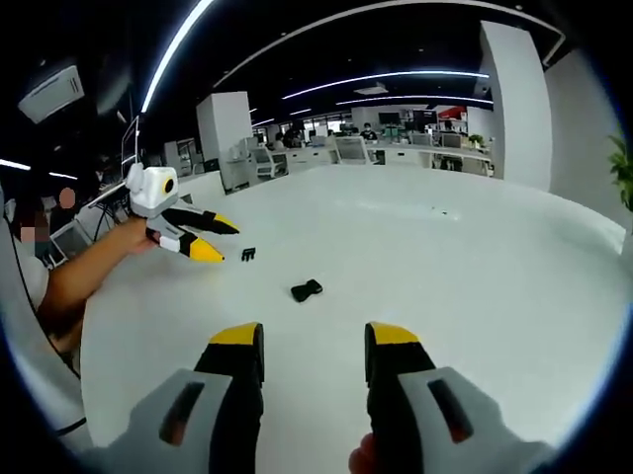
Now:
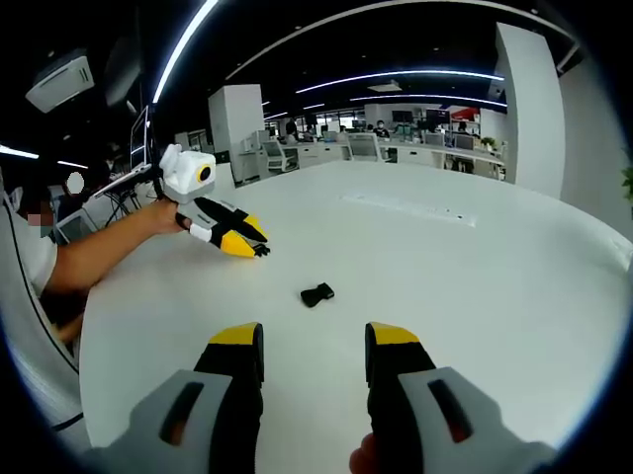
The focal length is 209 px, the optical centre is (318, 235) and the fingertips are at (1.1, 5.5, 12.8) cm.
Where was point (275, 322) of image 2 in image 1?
[268, 318]
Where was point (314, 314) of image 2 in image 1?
[305, 309]
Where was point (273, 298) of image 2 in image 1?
[265, 296]
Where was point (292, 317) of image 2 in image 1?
[285, 313]
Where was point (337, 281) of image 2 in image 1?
[326, 278]
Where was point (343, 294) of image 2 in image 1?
[333, 289]
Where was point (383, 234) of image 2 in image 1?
[370, 233]
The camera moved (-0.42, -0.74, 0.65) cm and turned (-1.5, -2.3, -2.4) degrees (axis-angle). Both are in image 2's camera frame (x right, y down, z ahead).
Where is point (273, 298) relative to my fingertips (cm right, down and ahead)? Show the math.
Match in image 1: (265, 296)
Lens distortion: too large to triangulate
Depth ≈ 21.2 cm
Right of the camera ≈ -4.8 cm
Down from the camera ≈ 6.8 cm
From the fingertips = (right, down, depth) − fingertips = (-4.8, 6.8, 21.2) − (1.1, 5.5, 12.8) = (-5.9, 1.3, 8.4) cm
Would the fingertips close on that exact spot? no
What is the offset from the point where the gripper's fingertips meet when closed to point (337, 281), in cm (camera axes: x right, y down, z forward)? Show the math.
Match in image 1: (326, 278)
Lens distortion: small
Corrected for the turn = (326, 278) rotated by (1.5, 2.3, 2.4) degrees = (333, 273)
Shift in y = 273 − 281 = -8 px, too small to triangulate
Depth ≈ 22.7 cm
Right of the camera ≈ 2.2 cm
Down from the camera ≈ 5.2 cm
From the fingertips = (right, down, depth) − fingertips = (2.2, 5.2, 22.7) − (1.1, 5.5, 12.8) = (1.1, -0.3, 9.9) cm
Would the fingertips close on that exact spot? no
